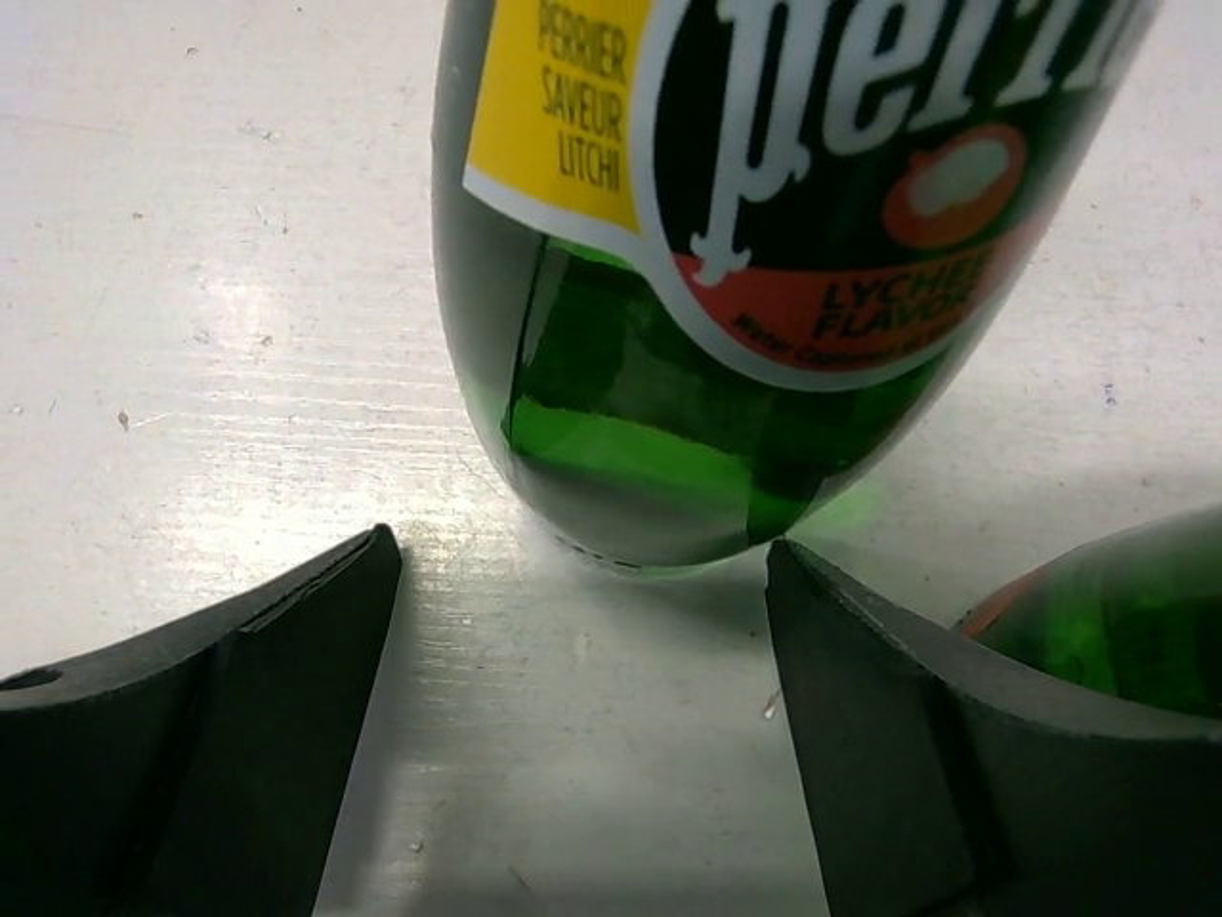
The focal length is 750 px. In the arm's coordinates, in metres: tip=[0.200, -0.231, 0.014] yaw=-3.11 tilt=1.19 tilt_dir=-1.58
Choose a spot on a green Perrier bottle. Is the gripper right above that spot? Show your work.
Green Perrier bottle: pixel (764, 249)
Going straight down, the gripper lands at: (578, 552)
Error right in the picture ≈ 0.010 m
Error up in the picture ≈ 0.008 m
Picture right, in the arm's axes = (cos(yaw), sin(yaw)) = (cos(-3.11), sin(-3.11)) = (-1.000, -0.032)
Picture up, in the arm's axes = (-sin(yaw), cos(yaw)) = (0.032, -1.000)
Move = error right * picture right + error up * picture up = 0.010 * (-1.000, -0.032) + 0.008 * (0.032, -1.000) = (-0.010, -0.008) m
New position = tip + move = (0.200, -0.231) + (-0.010, -0.008) = (0.190, -0.239) m
Length of the move = sqrt((-0.010)^2 + (-0.008)^2) = 0.013 m
Lined up (within 0.02 m)? 0.013 < 0.02, so yes
